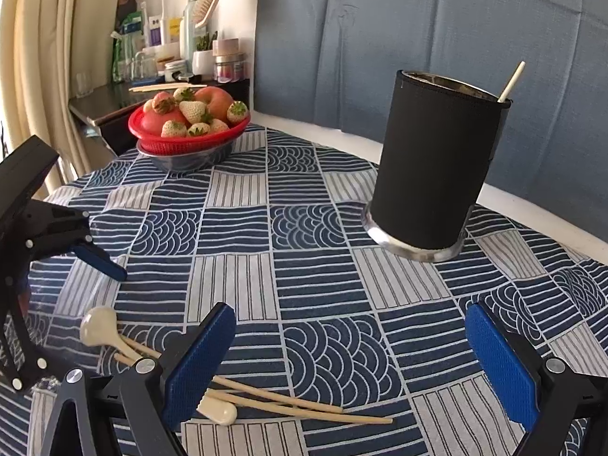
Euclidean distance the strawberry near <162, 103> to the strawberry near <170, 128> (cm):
5.0
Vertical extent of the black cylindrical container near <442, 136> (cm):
15.6
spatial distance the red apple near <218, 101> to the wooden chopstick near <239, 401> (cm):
36.1
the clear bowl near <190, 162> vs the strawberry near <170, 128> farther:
clear bowl
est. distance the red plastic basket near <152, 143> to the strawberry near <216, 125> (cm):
8.7
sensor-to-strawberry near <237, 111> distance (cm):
35.0
